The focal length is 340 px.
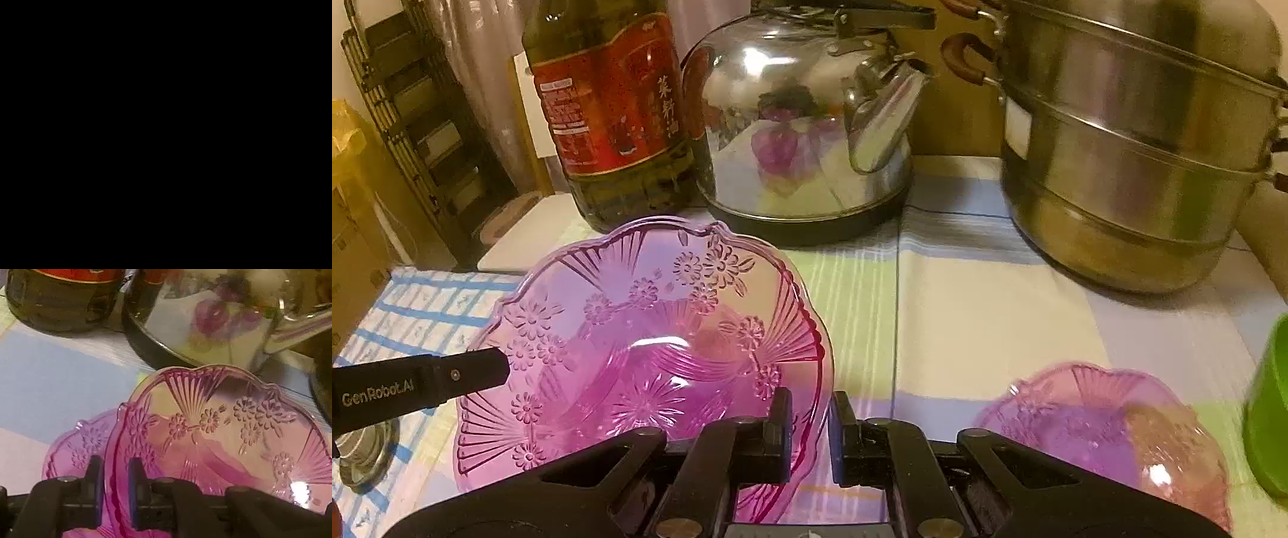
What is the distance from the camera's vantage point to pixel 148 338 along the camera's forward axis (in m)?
0.431

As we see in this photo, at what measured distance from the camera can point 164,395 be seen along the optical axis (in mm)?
217

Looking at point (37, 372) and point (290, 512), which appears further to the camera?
point (37, 372)

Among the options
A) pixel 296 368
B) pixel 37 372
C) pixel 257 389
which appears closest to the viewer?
pixel 257 389

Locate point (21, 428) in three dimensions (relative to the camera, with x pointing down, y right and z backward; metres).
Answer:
(0.025, -0.135, -0.304)

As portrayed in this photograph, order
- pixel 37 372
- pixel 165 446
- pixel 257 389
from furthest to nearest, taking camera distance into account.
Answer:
pixel 37 372
pixel 257 389
pixel 165 446

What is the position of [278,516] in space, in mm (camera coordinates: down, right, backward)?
(31, 31, -87)

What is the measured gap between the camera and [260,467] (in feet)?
0.804

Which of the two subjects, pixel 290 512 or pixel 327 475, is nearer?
pixel 290 512

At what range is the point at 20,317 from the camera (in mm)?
407

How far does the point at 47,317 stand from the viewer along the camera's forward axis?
402 mm

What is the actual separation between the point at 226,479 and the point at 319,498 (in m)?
0.071

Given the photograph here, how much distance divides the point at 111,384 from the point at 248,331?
7.11 inches

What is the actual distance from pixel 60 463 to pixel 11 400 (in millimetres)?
120

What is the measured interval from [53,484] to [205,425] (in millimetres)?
155

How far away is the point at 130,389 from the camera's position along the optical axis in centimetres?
40.4

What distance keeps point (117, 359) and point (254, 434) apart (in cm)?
24.1

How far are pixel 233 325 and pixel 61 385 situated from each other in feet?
0.710

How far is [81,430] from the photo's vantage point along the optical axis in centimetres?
27.1

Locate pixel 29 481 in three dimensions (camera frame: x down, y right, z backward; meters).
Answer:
(0.068, -0.114, -0.271)

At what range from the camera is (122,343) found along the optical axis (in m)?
0.466

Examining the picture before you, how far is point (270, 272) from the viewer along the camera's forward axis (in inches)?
14.82

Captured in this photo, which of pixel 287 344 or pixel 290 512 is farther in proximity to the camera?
pixel 287 344
